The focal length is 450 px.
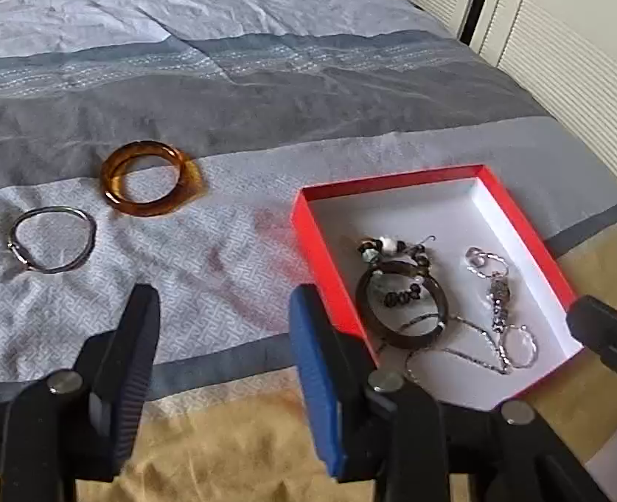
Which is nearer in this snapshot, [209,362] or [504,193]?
[209,362]

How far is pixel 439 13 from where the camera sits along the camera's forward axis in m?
1.51

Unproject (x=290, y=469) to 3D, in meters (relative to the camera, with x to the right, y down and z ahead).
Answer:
(-0.005, 0.131, 0.248)

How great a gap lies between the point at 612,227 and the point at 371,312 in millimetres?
368

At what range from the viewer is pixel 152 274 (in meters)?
0.31

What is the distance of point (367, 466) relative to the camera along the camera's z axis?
0.07 metres

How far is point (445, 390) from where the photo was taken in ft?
1.01

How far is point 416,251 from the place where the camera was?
0.37m

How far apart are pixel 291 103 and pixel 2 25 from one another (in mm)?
454

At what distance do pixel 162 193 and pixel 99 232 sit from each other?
65 mm

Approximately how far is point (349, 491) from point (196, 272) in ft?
0.61

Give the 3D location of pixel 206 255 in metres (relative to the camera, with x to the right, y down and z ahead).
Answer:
(-0.075, 0.004, 0.331)

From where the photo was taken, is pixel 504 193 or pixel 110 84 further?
pixel 110 84

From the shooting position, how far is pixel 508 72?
4.407 feet

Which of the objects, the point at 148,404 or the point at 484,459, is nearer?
the point at 484,459

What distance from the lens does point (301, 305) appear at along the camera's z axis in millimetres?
109

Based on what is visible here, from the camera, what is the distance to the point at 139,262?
0.31 meters

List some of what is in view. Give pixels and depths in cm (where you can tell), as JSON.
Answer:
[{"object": "amber bangle", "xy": [151, 181]}, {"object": "thin silver bangle", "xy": [51, 238]}, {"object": "red box", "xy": [463, 217], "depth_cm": 41.9}]
